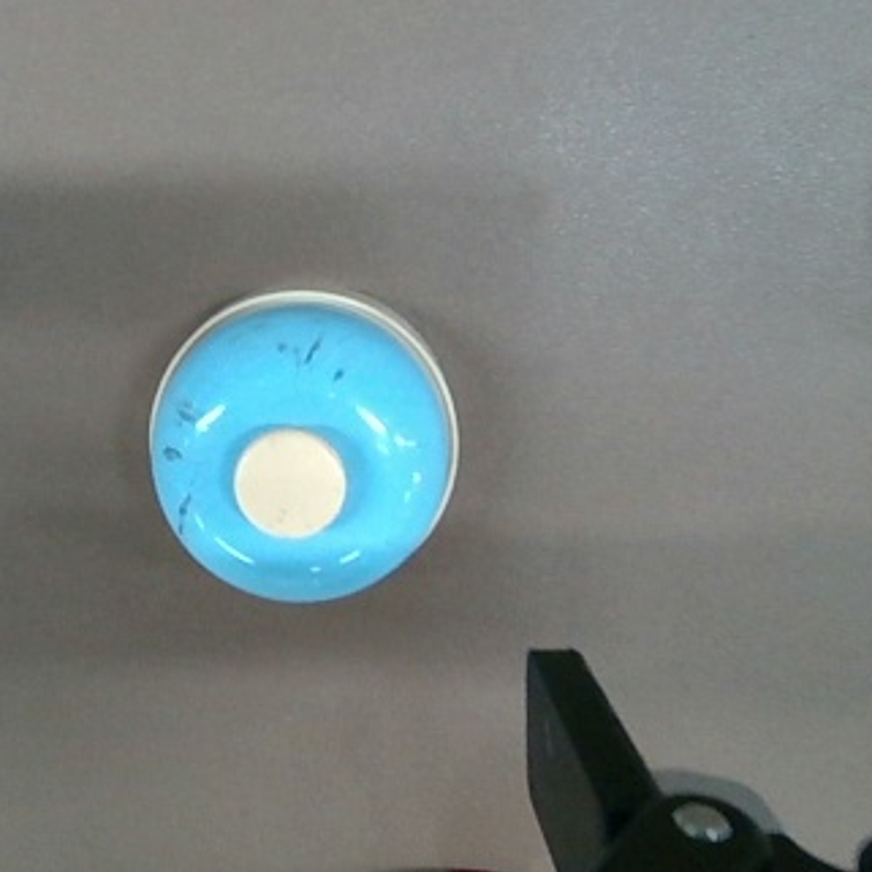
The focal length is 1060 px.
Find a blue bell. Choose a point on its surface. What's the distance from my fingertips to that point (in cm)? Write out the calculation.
Where the fingertips would meet: pixel (216, 672), depth ≈ 16.4 cm
Blue bell: pixel (302, 452), depth ≈ 18.6 cm
Forward = object depth − fingertip depth = 18.6 − 16.4 = 2.2 cm
Right of the fingertips ≈ 1.4 cm
Down from the fingertips ≈ -3.1 cm
Total distance = √(forward² + right² + down²) = √(2.2² + 1.4² + (-3.1)²) = 4.1 cm
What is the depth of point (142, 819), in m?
0.239
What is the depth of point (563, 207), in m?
0.219
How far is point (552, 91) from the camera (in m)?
0.217
